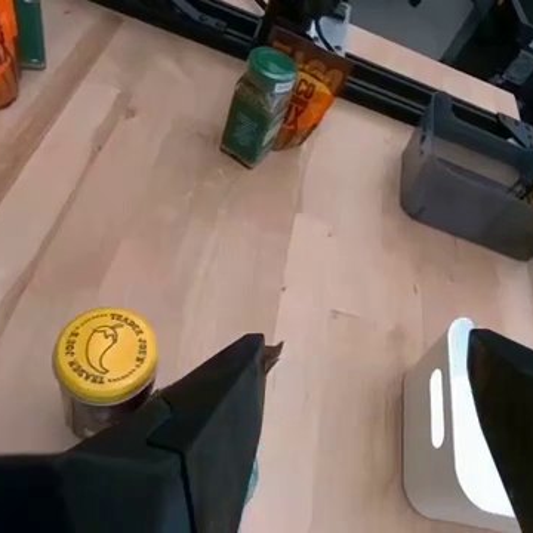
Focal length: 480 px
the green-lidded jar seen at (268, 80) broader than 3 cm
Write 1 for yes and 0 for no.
1
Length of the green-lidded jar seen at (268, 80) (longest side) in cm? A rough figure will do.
11 cm
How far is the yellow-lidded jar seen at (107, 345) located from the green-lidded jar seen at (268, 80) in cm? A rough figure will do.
27 cm
